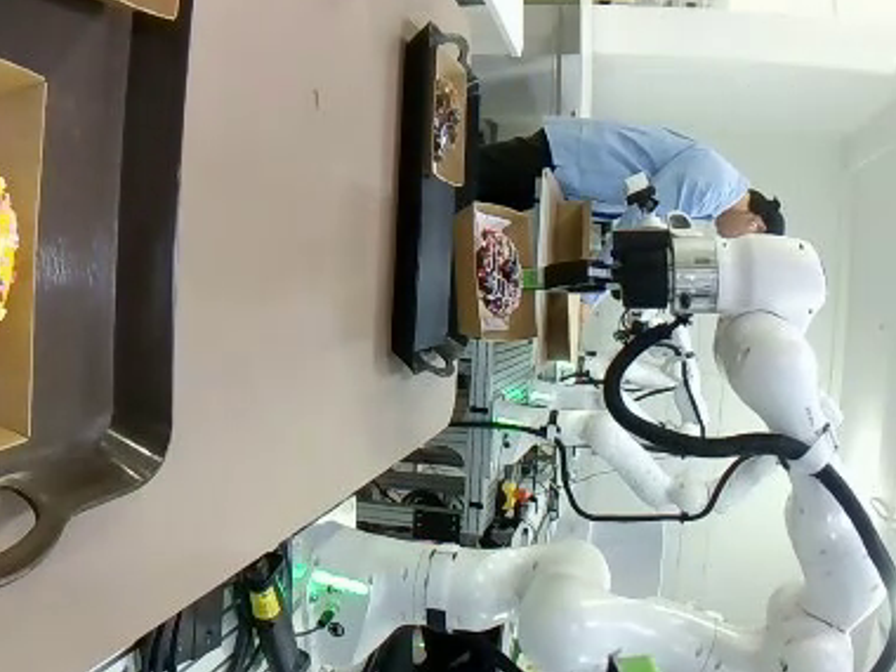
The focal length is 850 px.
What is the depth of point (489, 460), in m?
2.571
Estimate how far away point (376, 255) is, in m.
0.850
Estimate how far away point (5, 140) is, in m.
0.298
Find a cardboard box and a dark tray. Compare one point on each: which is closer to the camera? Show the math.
Cardboard box: pixel (10, 119), depth ≈ 29.7 cm
Dark tray: pixel (423, 331), depth ≈ 96.0 cm
Compare the depths: 29.7 < 96.0
Answer: cardboard box
